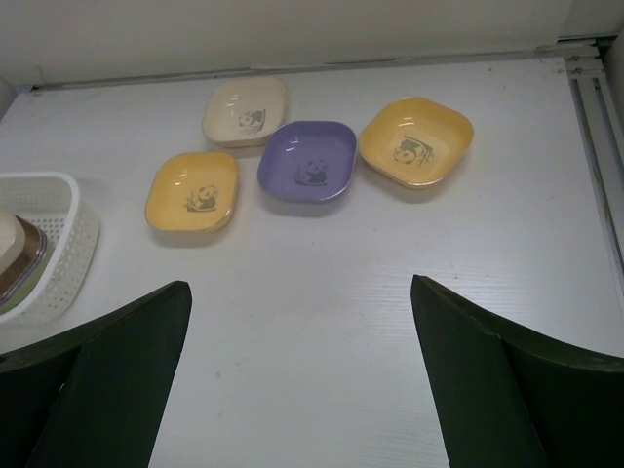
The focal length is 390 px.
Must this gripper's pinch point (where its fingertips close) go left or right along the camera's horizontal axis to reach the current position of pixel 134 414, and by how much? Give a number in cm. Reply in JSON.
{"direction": "left", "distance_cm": 4.3}

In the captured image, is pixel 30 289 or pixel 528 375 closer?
pixel 528 375

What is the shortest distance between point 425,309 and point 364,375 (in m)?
0.346

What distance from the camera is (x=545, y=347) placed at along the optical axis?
0.078 metres

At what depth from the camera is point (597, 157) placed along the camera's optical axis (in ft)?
1.730

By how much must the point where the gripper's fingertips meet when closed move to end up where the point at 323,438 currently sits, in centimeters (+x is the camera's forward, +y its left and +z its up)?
(27.7, -1.5, -20.5)

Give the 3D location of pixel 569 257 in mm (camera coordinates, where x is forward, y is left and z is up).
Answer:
(467, -313, -26)

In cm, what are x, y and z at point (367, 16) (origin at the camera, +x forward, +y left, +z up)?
(63.4, -8.8, 36.6)

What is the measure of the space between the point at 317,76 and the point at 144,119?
13.33 inches

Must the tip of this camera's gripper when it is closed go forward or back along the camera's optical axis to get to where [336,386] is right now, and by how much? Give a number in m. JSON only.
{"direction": "forward", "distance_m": 0.299}

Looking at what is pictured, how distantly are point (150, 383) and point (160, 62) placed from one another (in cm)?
81.4

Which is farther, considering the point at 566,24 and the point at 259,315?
the point at 566,24

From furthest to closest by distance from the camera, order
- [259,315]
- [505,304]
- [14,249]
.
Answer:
[14,249]
[259,315]
[505,304]

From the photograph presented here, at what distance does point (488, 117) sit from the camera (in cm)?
58.5

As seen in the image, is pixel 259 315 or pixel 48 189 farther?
pixel 48 189

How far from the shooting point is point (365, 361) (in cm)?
45.5

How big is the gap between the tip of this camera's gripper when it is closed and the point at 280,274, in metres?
0.382

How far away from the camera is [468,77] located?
0.629 meters

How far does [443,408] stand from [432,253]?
40.3cm

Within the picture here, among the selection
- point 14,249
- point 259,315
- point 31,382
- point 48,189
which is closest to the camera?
point 31,382

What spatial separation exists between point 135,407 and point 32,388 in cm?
4.1

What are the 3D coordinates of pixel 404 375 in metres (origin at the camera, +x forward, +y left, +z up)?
(0.440, -0.103, -0.159)

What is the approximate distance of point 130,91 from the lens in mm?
783

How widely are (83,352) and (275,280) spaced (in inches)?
17.53

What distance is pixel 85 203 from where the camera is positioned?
1.869 feet

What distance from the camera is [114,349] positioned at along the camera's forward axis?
0.093m

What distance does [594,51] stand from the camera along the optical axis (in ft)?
2.039
